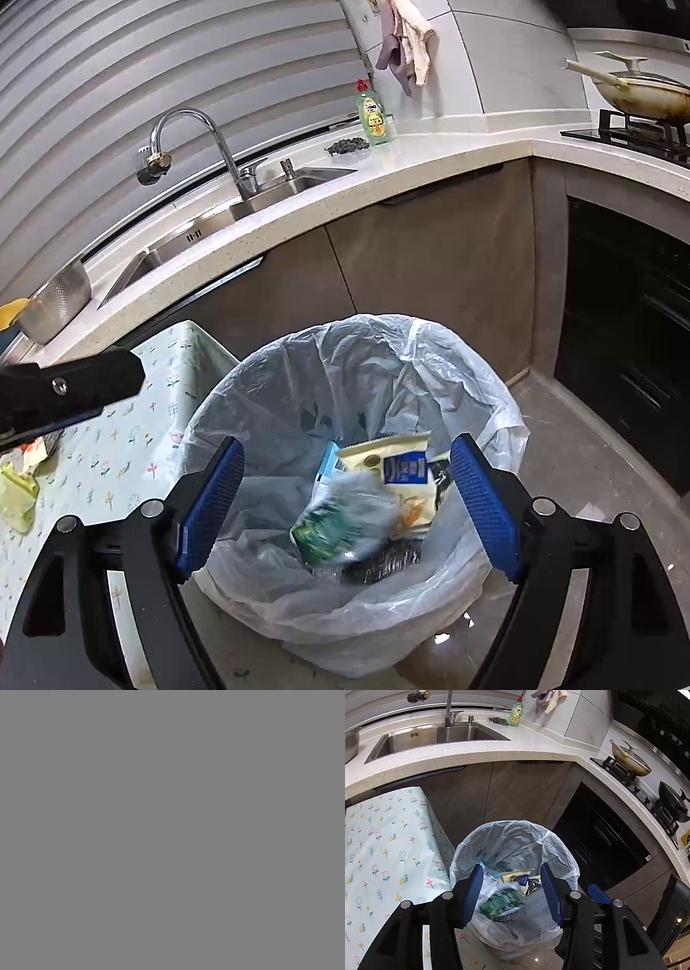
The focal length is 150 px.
[request] How far off is the blue label at (517, 877) from point (629, 860), in millimeters? Answer in JSON.
[reply] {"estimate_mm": 688}
[request] At what distance from the camera does the green wrapper at (502, 903) appear, in millimeters? Answer in JSON.
[reply] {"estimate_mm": 306}
[request] how far away is the steel sink at (396, 743) from the camera in this shot
[millimeters] Answer in JSON.
[reply] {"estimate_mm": 490}
[request] Between the blue label at (517, 877) and point (611, 723), which is nearer the lens? Answer in JSON.
[reply] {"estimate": "blue label at (517, 877)"}
[request] how far between point (611, 723) and the steel sink at (396, 743)
[millimeters] Answer in JSON.
[reply] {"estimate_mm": 1548}
[request] what is distance of the floral tablecloth at (384, 854) to the camera
[millimeters] Answer in JSON.
[reply] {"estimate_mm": 191}
[request] Tell me the distance from the camera to point (629, 860). [millimeters] Answer in JSON.
[reply] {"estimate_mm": 647}
[request] Ranking point (589, 917) and point (528, 708) by distance from the camera, which comes out farther? Answer in JSON.
[reply] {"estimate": "point (528, 708)"}
